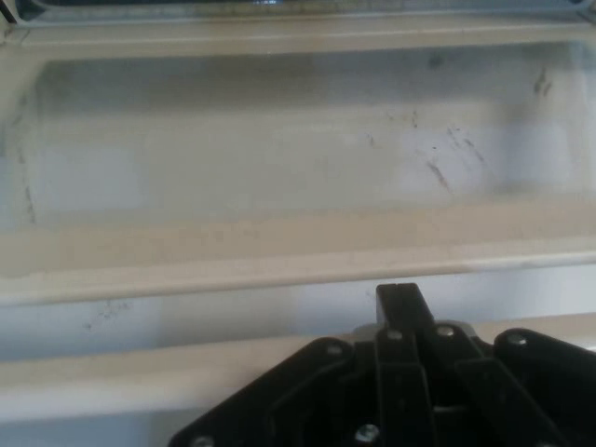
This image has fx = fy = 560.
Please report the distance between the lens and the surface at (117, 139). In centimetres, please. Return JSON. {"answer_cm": 39.1}
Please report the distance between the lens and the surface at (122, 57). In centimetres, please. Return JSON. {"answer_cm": 39.8}
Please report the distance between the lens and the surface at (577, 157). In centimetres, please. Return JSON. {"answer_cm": 40.2}
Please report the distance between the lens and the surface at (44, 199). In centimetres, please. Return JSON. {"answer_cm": 37.4}
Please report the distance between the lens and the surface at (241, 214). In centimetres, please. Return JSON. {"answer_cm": 37.6}
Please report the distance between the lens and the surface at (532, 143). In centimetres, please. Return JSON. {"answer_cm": 40.3}
